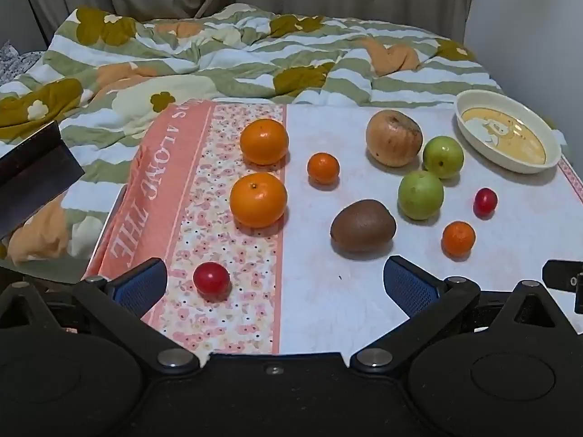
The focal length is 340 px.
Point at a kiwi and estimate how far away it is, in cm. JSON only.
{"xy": [362, 226], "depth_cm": 30.5}
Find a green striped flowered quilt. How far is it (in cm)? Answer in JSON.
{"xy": [230, 59], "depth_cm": 98.7}
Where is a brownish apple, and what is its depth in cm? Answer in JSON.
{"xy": [394, 139], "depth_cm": 37.0}
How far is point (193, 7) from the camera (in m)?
1.35
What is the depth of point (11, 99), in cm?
77.3
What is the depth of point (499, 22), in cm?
103.1
